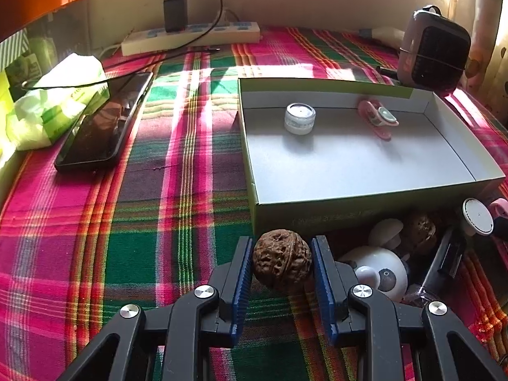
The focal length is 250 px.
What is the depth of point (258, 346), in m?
0.110
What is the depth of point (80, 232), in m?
0.135
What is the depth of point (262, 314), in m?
0.122
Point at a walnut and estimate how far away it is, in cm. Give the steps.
Pixel: (282, 260)
Endpoints: (282, 229), (282, 291)
Size in pixels = 291 − 229 = 62 px
Actual size ≈ 2.8 cm
Distance from the camera = focal length × actual size ÷ size in pixels = 250 × 2.8 ÷ 62 = 11.3 cm
